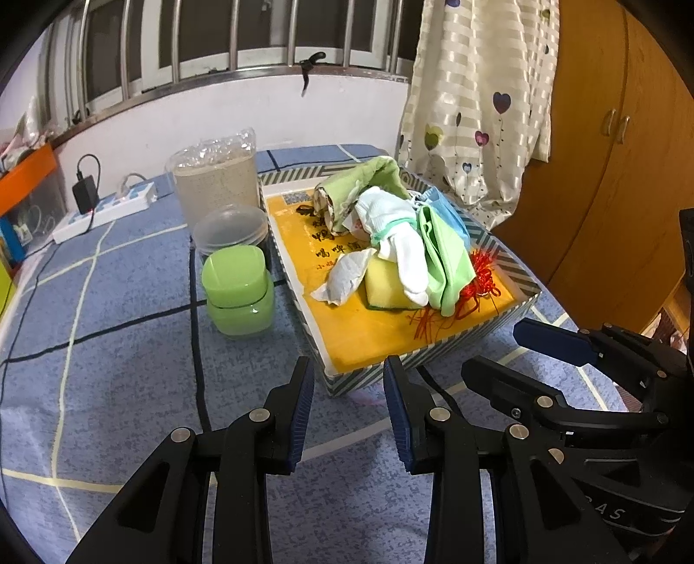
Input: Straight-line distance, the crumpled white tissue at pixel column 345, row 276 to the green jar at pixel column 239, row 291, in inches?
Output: ~3.5in.
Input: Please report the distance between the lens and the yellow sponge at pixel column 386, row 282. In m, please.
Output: ~0.220m.
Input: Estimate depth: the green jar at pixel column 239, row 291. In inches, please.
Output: ~6.6in.
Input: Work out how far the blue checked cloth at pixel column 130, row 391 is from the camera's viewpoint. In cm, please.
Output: ~15.4cm.
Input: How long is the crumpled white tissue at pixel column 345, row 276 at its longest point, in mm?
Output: ~58mm.
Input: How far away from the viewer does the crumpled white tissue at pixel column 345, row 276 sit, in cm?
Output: ~22.1cm.
